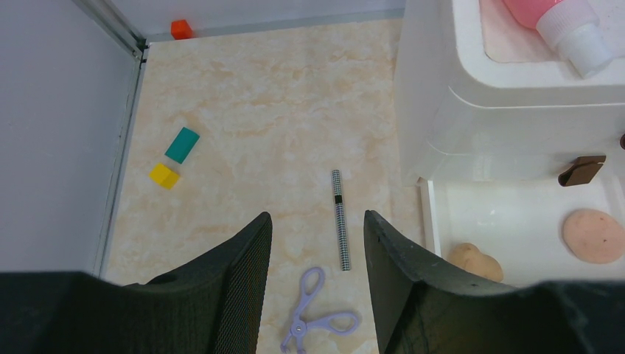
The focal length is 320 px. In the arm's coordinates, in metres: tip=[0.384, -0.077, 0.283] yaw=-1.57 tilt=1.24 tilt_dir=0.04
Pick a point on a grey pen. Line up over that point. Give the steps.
Grey pen: at (339, 212)
Going straight down, the gripper lands at: (343, 268)
Offset right in the picture ≈ -0.003 m
Offset up in the picture ≈ 0.070 m
Picture right, in the arm's axes = (cos(yaw), sin(yaw)) = (cos(-1.57), sin(-1.57)) = (0.001, -1.000)
Picture up, in the arm's axes = (-sin(yaw), cos(yaw)) = (1.000, 0.001)
Move = offset right × picture right + offset up × picture up = -0.003 × (0.001, -1.000) + 0.070 × (1.000, 0.001) = (0.070, 0.003) m
New position = tip + move = (0.384, -0.077) + (0.070, 0.003) = (0.454, -0.074) m
Distance to move = √(0.070² + 0.003²) = 0.070 m
Already lined up (within 0.02 m)? 0.070 ≥ 0.02, so no
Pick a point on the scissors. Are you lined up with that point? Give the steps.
Scissors: at (300, 326)
Going straight down, the gripper lands at: (343, 268)
Offset right in the picture ≈ -0.050 m
Offset up in the picture ≈ -0.065 m
Picture right, in the arm's axes = (cos(yaw), sin(yaw)) = (cos(-1.57), sin(-1.57)) = (0.001, -1.000)
Picture up, in the arm's axes = (-sin(yaw), cos(yaw)) = (1.000, 0.001)
Move = offset right × picture right + offset up × picture up = -0.050 × (0.001, -1.000) + (-0.065) × (1.000, 0.001) = (-0.065, 0.050) m
New position = tip + move = (0.384, -0.077) + (-0.065, 0.050) = (0.319, -0.027) m
Distance to move = √((-0.065)² + 0.050²) = 0.082 m
Lined up (within 0.02 m)? 0.082 ≥ 0.02, so no
